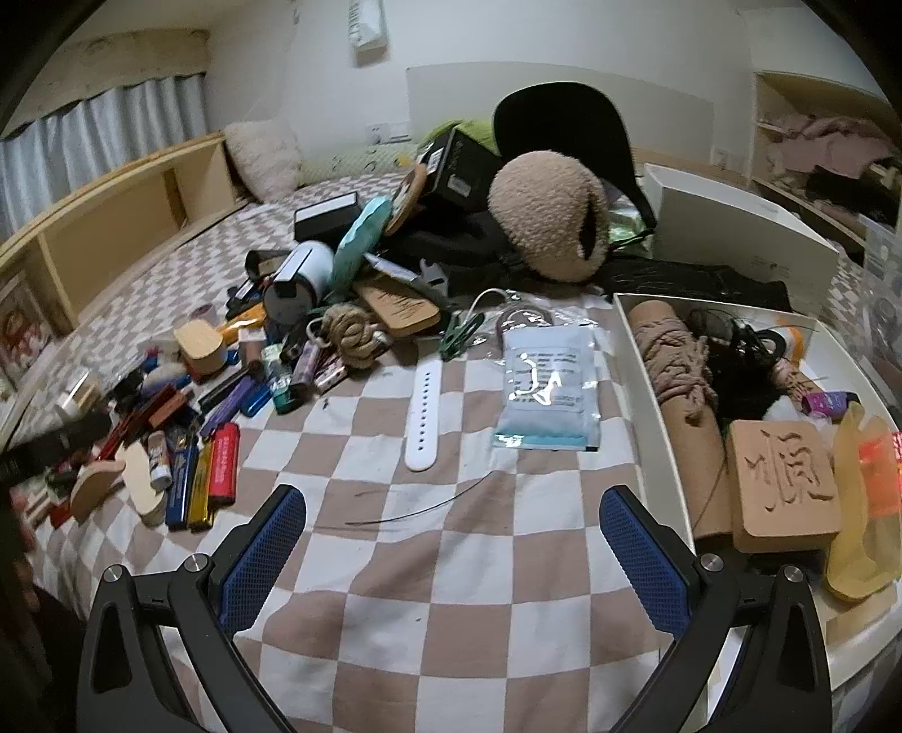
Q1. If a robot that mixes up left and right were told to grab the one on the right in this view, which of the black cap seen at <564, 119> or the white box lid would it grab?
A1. The black cap.

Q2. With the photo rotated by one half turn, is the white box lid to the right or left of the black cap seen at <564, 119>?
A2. Left.

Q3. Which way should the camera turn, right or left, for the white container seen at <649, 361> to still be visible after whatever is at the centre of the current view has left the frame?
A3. Right.

